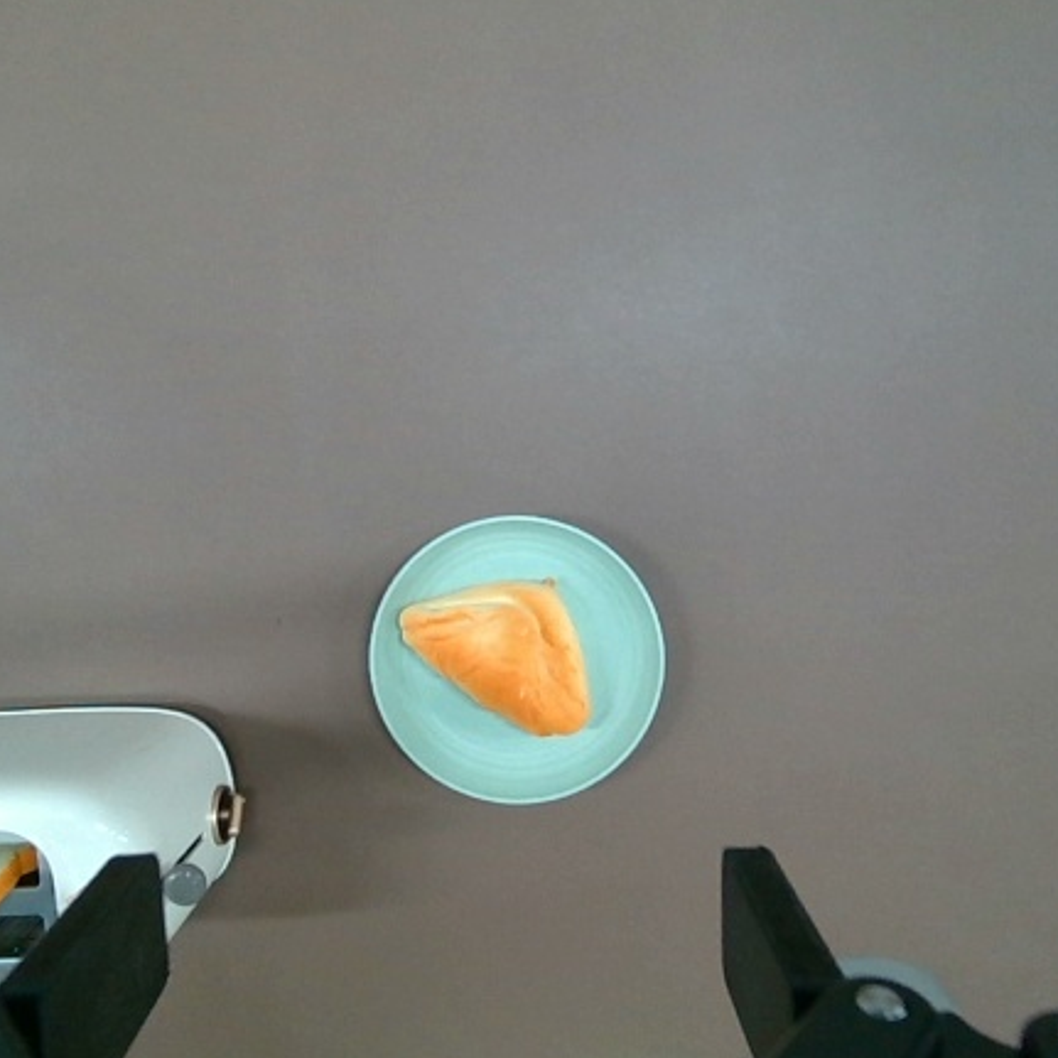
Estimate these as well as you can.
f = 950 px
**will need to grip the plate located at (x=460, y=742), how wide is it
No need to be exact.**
0.20 m

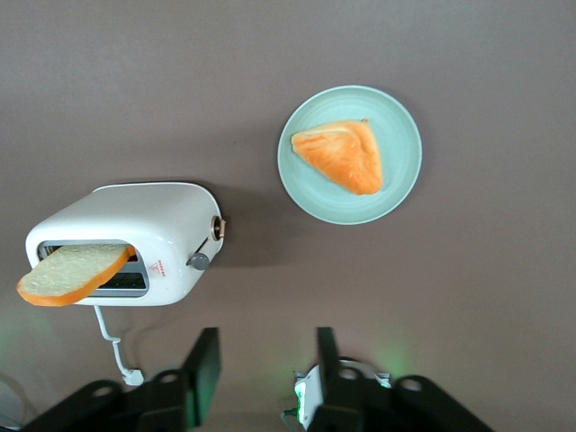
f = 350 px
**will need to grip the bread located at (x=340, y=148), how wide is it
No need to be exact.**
0.09 m

